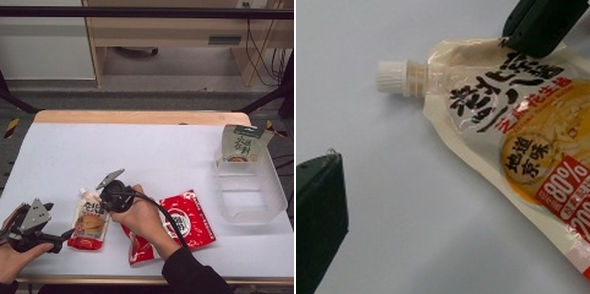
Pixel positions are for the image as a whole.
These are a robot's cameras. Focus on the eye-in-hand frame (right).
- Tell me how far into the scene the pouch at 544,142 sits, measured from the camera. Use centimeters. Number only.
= 14.5
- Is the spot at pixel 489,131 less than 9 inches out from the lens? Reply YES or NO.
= YES
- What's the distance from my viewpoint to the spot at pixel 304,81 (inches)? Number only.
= 8.8
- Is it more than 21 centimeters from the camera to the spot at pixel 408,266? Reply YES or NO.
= NO
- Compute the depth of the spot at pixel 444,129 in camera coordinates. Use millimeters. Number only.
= 171
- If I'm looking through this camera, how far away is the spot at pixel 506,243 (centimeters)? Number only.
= 14.2
